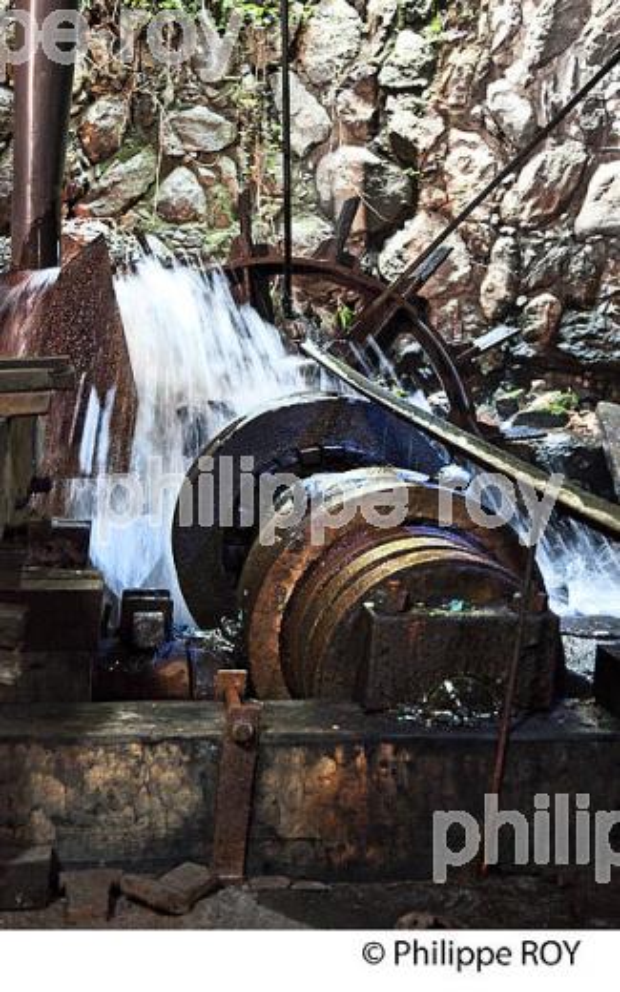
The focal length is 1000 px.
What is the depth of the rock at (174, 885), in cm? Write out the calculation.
Opposite edges: (121, 897), (218, 879)
Physical size ≈ 29.5 cm
Apparent size = sqrt((218 - 121)^2 + (897 - 879)^2) = 99 px
Depth = focal length * physical size / apparent size = 1000 * 29.5 / 99 = 298.0 cm
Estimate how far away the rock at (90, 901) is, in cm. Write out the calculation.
Opposite edges: (61, 877), (119, 877)
Physical size ≈ 17.2 cm
Apparent size = 119 - 61 = 58 px
Depth = focal length * physical size / apparent size = 1000 * 17.2 / 58 = 296.6 cm
